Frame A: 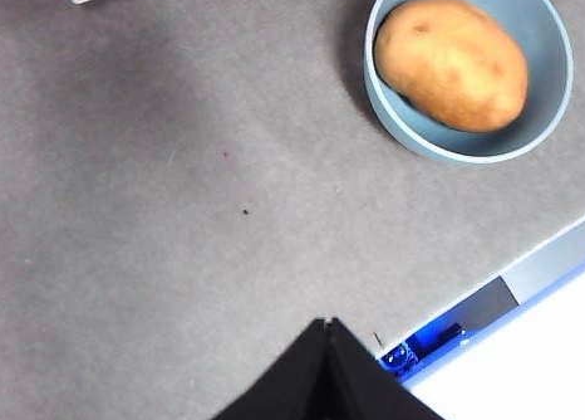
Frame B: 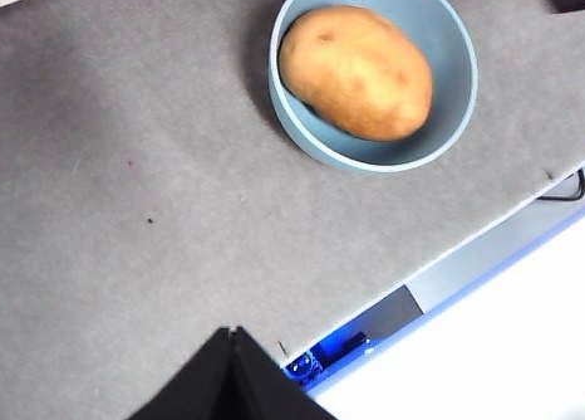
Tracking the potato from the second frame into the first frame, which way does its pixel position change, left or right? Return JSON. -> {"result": "right"}
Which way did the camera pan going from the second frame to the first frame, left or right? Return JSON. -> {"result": "left"}
